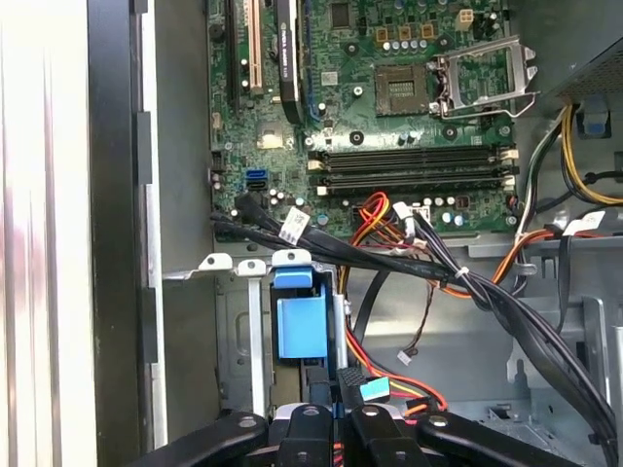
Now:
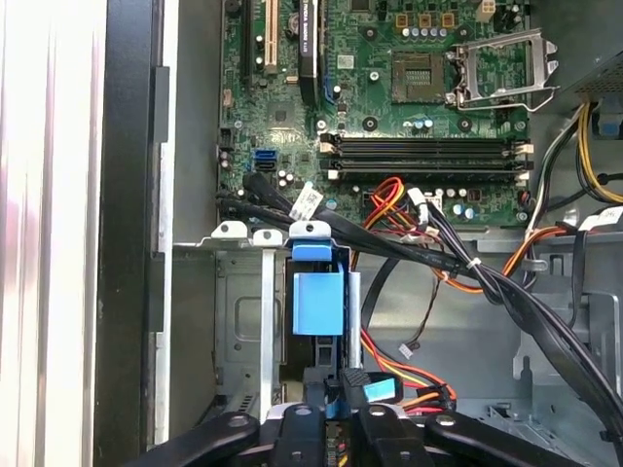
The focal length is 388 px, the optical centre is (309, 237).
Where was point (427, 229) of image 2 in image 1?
[415, 241]
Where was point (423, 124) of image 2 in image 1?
[409, 134]
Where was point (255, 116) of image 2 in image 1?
[244, 137]
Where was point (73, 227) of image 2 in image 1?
[77, 253]
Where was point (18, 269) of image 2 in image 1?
[27, 297]
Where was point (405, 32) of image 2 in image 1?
[386, 46]
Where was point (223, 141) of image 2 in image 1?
[214, 164]
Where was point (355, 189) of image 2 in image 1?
[345, 203]
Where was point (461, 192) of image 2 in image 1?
[449, 200]
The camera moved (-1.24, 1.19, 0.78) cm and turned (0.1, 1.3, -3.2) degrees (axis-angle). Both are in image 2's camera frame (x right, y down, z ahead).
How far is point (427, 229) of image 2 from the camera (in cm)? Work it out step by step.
Same point in image 1: (415, 241)
Lens distortion: small
Corrected for the turn = (415, 241) rotated by (-0.1, -1.3, 3.2) degrees = (405, 247)
Shift in x = 405 − 427 = -22 px
Pixels from centre = 405 − 309 = 96 px
Depth = (focal length × move right − pixels from centre × move ahead) ÷ shift = (388 × (-1.24) − 96 × 0.78) ÷ (-22) = (-481.12 − 74.88) ÷ (-22) = -556 ÷ (-22) = 25.3 cm
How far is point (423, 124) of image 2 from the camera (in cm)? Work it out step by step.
Same point in image 1: (409, 134)
Lens distortion: small
Corrected for the turn = (409, 134) rotated by (-0.1, -1.3, 3.2) degrees = (405, 141)
Shift in x = 405 − 423 = -18 px
Pixels from centre = 405 − 309 = 96 px
Depth = (focal length × move right − pixels from centre × move ahead) ÷ shift = (388 × (-1.24) − 96 × 0.78) ÷ (-18) = (-481.12 − 74.88) ÷ (-18) = -556 ÷ (-18) = 30.9 cm
